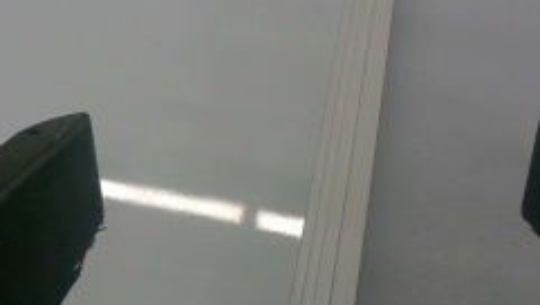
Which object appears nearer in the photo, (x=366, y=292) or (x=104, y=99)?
(x=366, y=292)

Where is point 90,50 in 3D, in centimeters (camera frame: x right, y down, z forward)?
(-6.6, -3.8, 18.0)

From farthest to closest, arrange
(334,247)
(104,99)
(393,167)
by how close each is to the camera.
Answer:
(104,99) → (393,167) → (334,247)

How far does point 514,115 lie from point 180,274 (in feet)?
0.372

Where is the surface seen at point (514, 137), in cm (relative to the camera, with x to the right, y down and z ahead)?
(7.6, -0.5, 14.9)

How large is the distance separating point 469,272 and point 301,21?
0.101m

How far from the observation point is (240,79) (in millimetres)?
168

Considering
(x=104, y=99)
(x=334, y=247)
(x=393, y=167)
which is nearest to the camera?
(x=334, y=247)

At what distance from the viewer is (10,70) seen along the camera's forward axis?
0.589 feet

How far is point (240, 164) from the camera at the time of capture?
15.4cm

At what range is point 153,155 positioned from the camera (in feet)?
0.519

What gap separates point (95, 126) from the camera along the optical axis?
16.6cm

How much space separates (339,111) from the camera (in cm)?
14.6

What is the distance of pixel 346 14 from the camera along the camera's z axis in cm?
16.1

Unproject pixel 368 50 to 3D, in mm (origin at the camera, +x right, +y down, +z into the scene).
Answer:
(31, -33, 154)

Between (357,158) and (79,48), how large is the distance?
11.3 centimetres

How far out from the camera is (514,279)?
5.18 inches

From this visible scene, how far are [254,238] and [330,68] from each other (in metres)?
0.064

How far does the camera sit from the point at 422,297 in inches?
5.19

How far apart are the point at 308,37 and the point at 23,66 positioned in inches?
4.15

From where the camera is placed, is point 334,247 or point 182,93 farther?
point 182,93

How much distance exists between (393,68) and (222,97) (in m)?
0.058

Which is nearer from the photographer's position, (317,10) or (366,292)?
(366,292)
